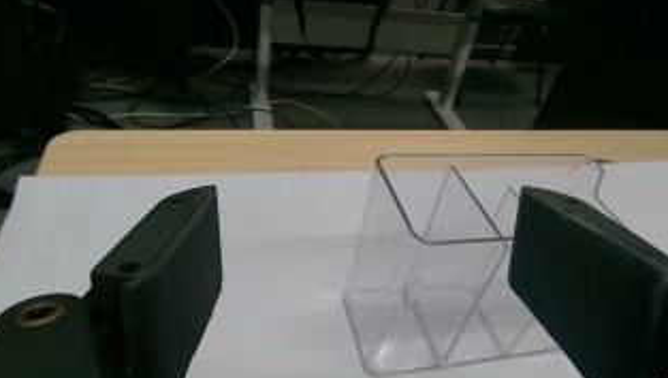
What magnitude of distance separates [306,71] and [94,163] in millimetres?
1696

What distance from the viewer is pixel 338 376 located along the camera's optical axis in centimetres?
23.8

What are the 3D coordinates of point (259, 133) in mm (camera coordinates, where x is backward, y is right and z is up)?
(-450, -72, 53)

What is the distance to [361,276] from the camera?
259 mm

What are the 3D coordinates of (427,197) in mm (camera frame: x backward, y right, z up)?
(-247, 50, -5)

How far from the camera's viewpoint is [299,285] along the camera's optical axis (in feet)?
0.930

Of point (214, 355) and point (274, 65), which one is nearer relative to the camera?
point (214, 355)

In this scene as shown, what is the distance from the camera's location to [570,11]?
192.1cm

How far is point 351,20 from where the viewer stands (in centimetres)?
158.3

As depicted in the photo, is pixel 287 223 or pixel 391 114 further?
pixel 391 114

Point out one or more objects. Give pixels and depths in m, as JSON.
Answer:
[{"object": "bin", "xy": [451, 268], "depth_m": 0.200}]

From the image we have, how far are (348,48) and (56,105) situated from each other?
93.6 centimetres

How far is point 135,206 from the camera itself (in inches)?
12.50

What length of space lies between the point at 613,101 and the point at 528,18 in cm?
70.7

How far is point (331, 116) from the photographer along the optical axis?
172.8 cm

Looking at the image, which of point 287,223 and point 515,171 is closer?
point 515,171

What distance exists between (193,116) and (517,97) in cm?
139.4

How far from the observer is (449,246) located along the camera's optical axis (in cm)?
19.7
